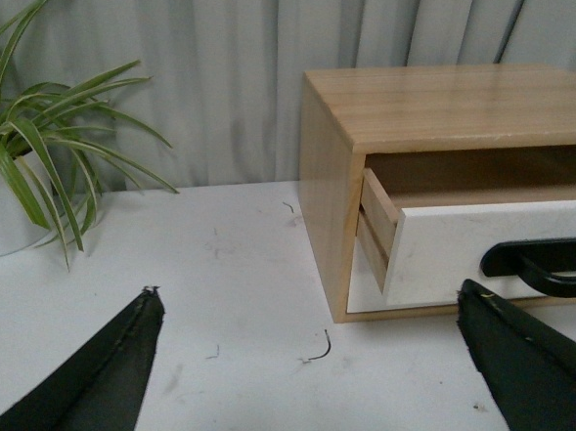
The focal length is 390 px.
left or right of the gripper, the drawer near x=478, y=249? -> It's right for the drawer near x=478, y=249.
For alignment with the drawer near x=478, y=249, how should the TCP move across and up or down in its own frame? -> It's 0.136 m right and 0.088 m down.
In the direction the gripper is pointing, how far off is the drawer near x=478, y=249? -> About 0.131 m.
